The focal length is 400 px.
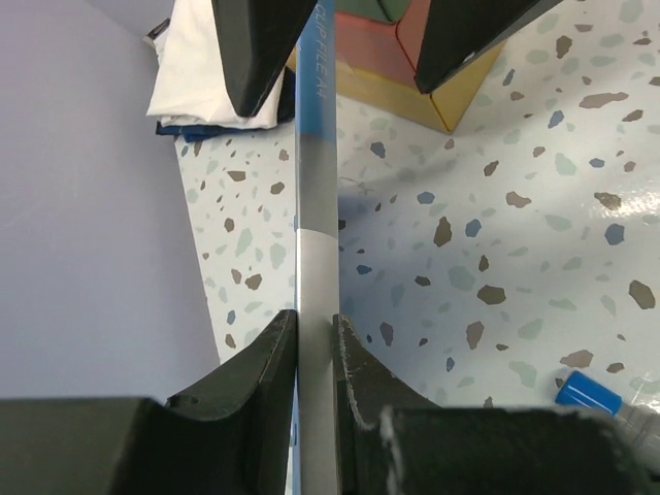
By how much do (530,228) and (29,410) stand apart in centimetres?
33.7

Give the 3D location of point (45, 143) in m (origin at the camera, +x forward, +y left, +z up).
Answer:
(0.419, 0.306, 0.113)

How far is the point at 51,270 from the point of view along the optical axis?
0.363 meters

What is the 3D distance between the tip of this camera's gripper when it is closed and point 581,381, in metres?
0.216

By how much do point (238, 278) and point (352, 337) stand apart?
36.1 centimetres

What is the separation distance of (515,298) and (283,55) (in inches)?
10.72

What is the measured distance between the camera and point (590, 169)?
304mm

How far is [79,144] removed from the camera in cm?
45.7

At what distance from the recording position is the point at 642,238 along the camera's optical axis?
0.280 m

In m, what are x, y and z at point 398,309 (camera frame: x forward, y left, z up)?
(0.356, -0.055, -0.052)

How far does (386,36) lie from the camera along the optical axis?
0.246 m

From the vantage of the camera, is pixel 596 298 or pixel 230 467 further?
pixel 596 298

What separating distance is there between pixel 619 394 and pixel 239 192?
1.330ft

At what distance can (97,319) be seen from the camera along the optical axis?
14.94 inches

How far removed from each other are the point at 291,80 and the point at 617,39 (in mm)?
305

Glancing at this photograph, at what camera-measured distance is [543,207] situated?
12.40 inches

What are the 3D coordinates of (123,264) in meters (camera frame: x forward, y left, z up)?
(0.433, 0.231, -0.015)

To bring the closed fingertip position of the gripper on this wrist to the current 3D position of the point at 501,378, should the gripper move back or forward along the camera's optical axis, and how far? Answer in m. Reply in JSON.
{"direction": "forward", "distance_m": 0.157}

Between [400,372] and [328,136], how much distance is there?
0.778 ft

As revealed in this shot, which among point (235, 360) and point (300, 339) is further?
point (300, 339)

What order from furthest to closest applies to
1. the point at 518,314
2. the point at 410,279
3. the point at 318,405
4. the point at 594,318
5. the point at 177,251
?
the point at 177,251 > the point at 410,279 > the point at 518,314 > the point at 594,318 > the point at 318,405

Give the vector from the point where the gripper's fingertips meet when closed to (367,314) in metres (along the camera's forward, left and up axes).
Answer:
(0.220, -0.037, -0.033)

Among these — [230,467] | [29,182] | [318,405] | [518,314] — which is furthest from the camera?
[29,182]

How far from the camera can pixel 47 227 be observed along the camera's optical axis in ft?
1.243

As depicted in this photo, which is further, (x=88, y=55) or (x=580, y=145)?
(x=88, y=55)

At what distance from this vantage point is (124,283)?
1.390 feet

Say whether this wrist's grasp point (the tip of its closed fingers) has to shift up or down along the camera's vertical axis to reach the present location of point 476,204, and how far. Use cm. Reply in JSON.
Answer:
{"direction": "up", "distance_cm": 6.4}
